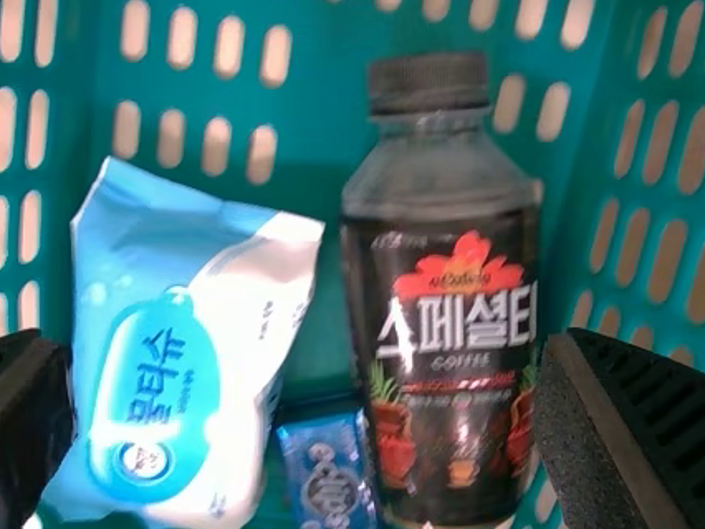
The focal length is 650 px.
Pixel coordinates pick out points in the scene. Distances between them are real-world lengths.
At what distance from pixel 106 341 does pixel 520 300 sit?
140 mm

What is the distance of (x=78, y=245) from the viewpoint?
220 millimetres

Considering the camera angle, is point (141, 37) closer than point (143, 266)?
No

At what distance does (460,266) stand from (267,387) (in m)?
0.08

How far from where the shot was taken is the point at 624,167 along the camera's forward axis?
0.23 meters

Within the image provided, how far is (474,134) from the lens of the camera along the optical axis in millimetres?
210

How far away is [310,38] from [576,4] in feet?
0.33

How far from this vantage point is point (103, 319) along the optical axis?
0.22 metres

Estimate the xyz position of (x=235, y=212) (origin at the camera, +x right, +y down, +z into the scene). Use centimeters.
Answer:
(-4.2, -1.9, 23.6)

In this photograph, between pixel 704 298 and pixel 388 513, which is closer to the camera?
pixel 704 298

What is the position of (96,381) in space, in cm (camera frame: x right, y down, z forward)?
(-8.9, 4.1, 22.3)

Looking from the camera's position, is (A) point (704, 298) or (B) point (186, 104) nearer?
(A) point (704, 298)

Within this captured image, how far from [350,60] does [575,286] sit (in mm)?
122

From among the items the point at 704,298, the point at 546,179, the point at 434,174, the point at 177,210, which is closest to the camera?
the point at 704,298

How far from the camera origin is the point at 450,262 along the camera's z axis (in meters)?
0.20

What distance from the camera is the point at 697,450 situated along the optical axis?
3.27 inches

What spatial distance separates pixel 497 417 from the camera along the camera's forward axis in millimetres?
213

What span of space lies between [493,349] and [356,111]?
0.11 m

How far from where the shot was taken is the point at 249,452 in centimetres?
23.2

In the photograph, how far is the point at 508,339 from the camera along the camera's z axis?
0.678 feet

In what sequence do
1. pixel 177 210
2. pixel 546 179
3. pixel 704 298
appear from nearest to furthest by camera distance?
pixel 704 298, pixel 177 210, pixel 546 179

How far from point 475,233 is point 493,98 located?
0.08m

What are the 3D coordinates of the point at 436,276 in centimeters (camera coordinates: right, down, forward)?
(2.6, 0.4, 19.9)
